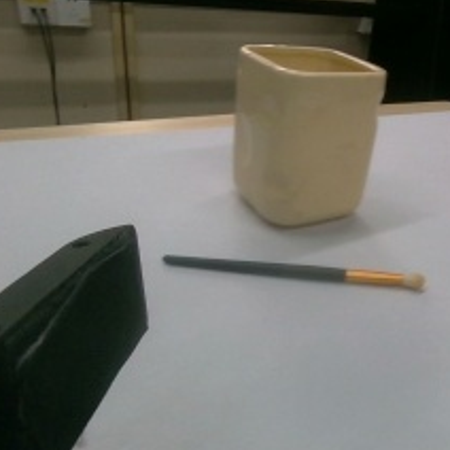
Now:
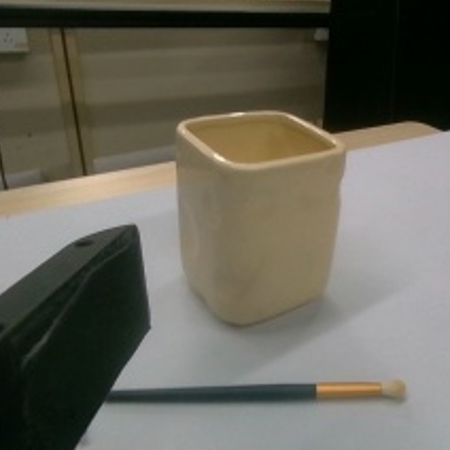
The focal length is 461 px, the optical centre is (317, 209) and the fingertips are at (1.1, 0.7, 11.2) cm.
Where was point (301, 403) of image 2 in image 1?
[332, 284]
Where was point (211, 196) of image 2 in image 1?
[268, 102]
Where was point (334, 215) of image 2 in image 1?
[370, 137]
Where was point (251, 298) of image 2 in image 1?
[294, 201]
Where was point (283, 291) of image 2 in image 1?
[322, 199]
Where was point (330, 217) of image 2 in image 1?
[367, 137]
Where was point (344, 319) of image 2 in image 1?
[374, 233]
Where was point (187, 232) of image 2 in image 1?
[242, 142]
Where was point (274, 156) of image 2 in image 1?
[326, 70]
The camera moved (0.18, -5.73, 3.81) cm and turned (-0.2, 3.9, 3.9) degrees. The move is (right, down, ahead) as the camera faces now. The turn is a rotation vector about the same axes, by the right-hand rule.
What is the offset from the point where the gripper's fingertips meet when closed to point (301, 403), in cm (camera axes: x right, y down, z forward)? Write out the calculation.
Same point in image 1: (332, 284)
Lens distortion: small
Without the rotation = (332, 284) rotated by (0.2, -3.9, -3.9) degrees = (306, 282)
Disparity in y = 282 − 403 = -121 px
Pixels from centre = 282 − 209 = 73 px
Depth = (focal length × move down − pixels from centre × move ahead) / disparity = (461 × (-5.73) − 73 × 3.81) / (-121) = (-2641.53 − 278.13) / (-121) = -2919.66 / (-121) = 24.1 cm
Right of the camera = (x − centre x) × depth / focal length = (301 − 317) × 24.1 / 461 = -0.8 cm
Down from the camera = (y − centre y) × depth / focal length = (403 − 209) × 24.1 / 461 = 10.1 cm
Offset = (right, down, depth) − fingertips = (-0.8, 10.1, 24.1) − (1.1, 0.7, 11.2) = (-1.9, 9.4, 12.9) cm
Between the fingers? no
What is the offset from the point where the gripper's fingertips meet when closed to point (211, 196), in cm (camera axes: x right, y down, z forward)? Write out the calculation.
Same point in image 1: (268, 102)
Lens distortion: small
Without the rotation = (268, 102) rotated by (0.2, -3.9, -3.9) degrees = (229, 104)
Disparity in y = 104 − 196 = -92 px
Pixels from centre = 104 − 209 = -105 px
Depth = (focal length × move down − pixels from centre × move ahead) / disparity = (461 × (-5.73) − (-105) × 3.81) / (-92) = (-2641.53 − (-400.05)) / (-92) = -2241.48 / (-92) = 24.4 cm
Right of the camera = (x − centre x) × depth / focal length = (211 − 317) × 24.4 / 461 = -5.6 cm
Down from the camera = (y − centre y) × depth / focal length = (196 − 209) × 24.4 / 461 = -0.7 cm
Offset = (right, down, depth) − fingertips = (-5.6, -0.7, 24.4) − (1.1, 0.7, 11.2) = (-6.7, -1.4, 13.2) cm
Between the fingers? no
